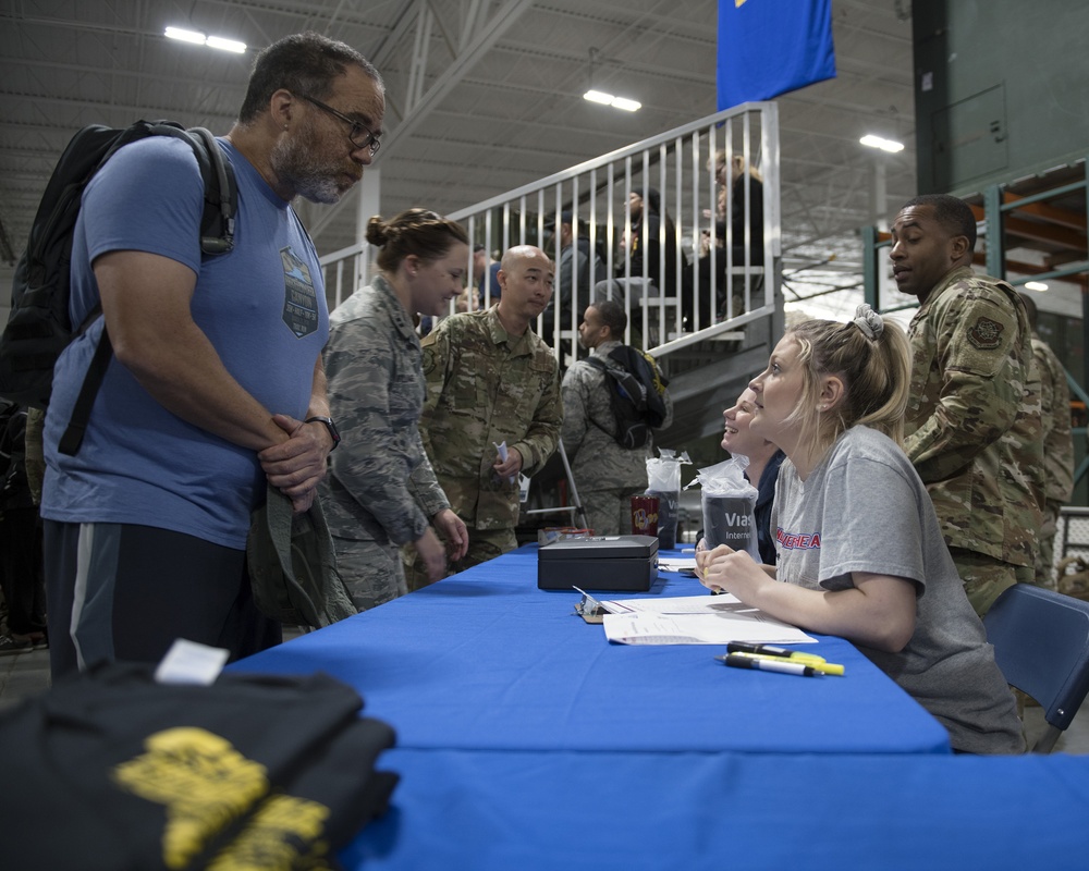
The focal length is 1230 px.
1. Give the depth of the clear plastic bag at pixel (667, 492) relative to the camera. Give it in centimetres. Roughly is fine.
275 cm, roughly.
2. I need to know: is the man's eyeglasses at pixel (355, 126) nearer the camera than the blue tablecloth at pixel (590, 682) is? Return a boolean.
False
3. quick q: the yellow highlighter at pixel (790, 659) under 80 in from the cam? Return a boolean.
True
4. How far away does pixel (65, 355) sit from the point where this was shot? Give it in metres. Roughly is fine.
About 1.66 m.
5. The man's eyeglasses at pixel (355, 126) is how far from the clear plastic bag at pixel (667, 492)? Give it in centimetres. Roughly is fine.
I'd say 121 cm.
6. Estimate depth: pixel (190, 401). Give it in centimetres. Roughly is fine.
Approximately 163 cm.
